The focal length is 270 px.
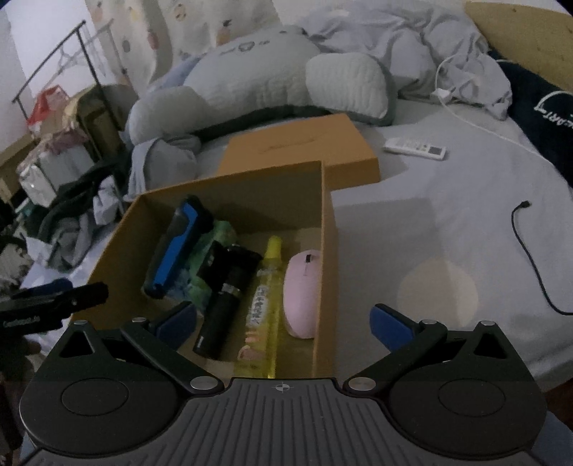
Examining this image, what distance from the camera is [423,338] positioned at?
76 millimetres

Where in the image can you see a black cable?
(530, 258)

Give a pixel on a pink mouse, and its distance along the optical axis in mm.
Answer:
(303, 290), 300 mm

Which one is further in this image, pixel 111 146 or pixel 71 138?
pixel 111 146

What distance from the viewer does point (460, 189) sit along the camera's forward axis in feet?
1.24

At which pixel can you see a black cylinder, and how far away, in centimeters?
(226,305), 32.0 centimeters

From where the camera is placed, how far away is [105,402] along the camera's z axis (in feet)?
0.14

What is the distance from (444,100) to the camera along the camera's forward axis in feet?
2.12

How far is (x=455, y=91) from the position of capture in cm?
63.0

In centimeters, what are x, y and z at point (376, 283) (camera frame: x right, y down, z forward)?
(11.2, 5.1, 31.1)

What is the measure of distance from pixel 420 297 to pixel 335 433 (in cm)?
28.1

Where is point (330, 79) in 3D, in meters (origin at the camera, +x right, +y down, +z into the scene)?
(0.119, -0.414, 0.597)

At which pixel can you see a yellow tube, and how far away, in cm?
(265, 298), 30.1 cm

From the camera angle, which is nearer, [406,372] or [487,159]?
[406,372]

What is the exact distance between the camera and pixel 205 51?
3.913 feet

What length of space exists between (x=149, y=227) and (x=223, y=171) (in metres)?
0.19

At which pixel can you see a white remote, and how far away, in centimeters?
(415, 147), 47.7 centimeters

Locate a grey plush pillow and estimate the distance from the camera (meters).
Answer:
(265,72), 0.647 meters

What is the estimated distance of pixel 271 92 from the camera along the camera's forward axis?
0.68m

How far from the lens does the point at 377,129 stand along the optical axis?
59.3 centimetres

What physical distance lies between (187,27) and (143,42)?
11.23 inches

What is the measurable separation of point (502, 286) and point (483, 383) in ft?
0.96

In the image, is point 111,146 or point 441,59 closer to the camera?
point 441,59
